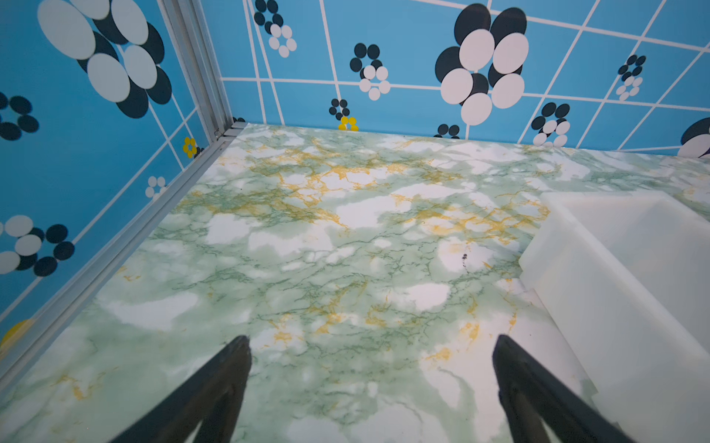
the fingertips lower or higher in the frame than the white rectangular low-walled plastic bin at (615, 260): Lower.
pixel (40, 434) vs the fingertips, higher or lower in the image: Lower.
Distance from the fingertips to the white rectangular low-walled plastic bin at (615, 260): 17 centimetres.
